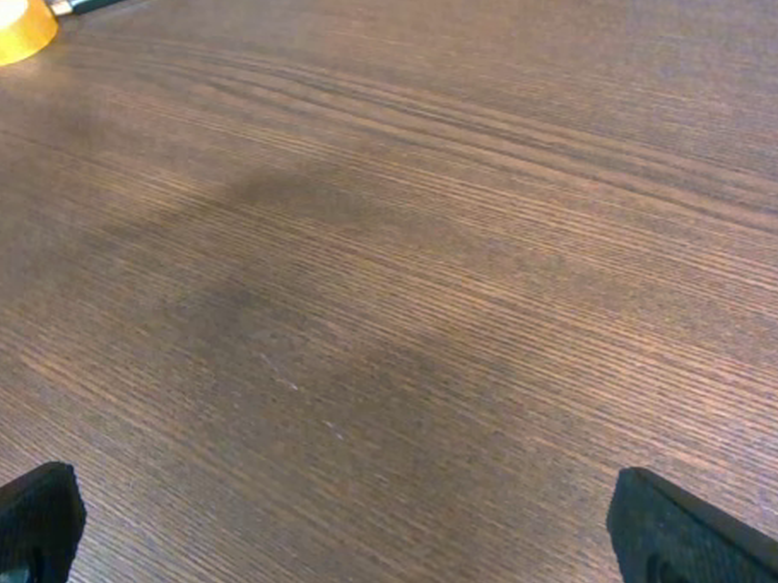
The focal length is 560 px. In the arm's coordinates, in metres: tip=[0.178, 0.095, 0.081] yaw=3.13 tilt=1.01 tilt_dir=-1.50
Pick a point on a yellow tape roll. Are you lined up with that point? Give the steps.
Yellow tape roll: pixel (7, 29)
Going straight down, the gripper lands at: (387, 560)
Gap right in the image ≈ -0.232 m
Gap up in the image ≈ 0.304 m
Image right, in the arm's axes = (cos(yaw), sin(yaw)) = (cos(3.13), sin(3.13)) = (-1.000, 0.012)
Image up, in the arm's axes = (-sin(yaw), cos(yaw)) = (-0.012, -1.000)
Move = gap right × image right + gap up × image up = -0.232 × (-1.000, 0.012) + 0.304 × (-0.012, -1.000) = (0.228, -0.307) m
New position = tip + move = (0.178, 0.095) + (0.228, -0.307) = (0.406, -0.212) m
Length of the move = √(0.228² + (-0.307)²) = 0.382 m
Lined up (within 0.02 m)? 0.382 ≥ 0.02, so no
